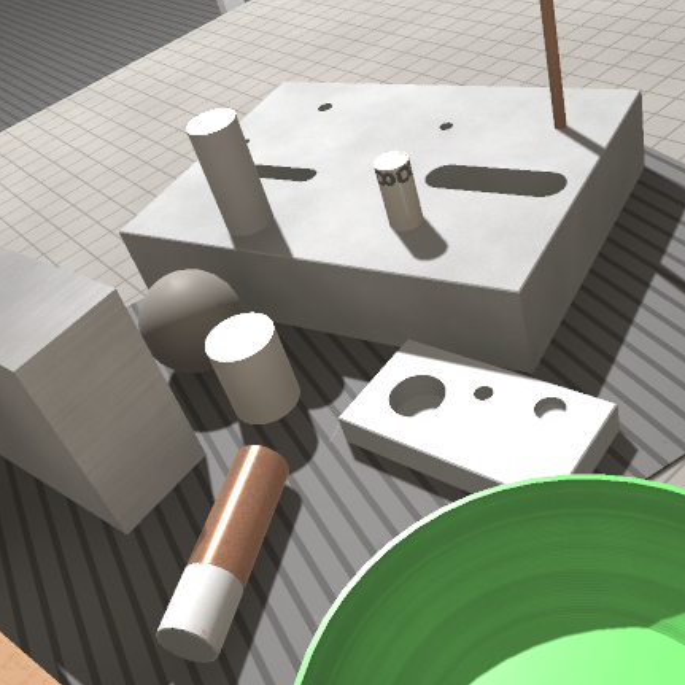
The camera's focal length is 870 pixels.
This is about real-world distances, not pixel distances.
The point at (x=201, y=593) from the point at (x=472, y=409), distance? about 10 cm
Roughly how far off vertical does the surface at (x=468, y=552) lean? about 33 deg
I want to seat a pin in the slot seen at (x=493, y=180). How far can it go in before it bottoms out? about 1 cm
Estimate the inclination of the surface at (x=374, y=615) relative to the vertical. about 26 deg
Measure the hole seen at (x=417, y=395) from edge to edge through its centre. about 2 cm
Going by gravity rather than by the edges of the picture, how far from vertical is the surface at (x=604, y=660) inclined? about 90 deg
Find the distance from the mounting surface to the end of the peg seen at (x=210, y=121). about 5 cm
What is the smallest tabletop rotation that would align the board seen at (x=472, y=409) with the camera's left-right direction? about 38 deg
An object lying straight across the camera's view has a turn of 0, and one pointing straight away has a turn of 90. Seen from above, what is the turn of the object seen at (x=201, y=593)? about 74 deg
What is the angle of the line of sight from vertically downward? about 51 deg
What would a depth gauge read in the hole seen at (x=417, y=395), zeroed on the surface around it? about 1 cm
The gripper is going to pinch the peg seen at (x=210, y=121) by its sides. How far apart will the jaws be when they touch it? about 2 cm
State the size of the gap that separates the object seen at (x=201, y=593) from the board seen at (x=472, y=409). about 2 cm
